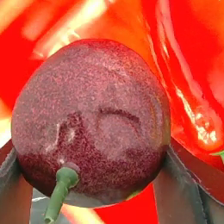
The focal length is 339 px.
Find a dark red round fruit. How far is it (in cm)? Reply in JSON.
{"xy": [90, 107], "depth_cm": 10.1}
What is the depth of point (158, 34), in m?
0.260
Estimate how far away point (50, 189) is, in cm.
9.2
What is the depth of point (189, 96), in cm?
24.3
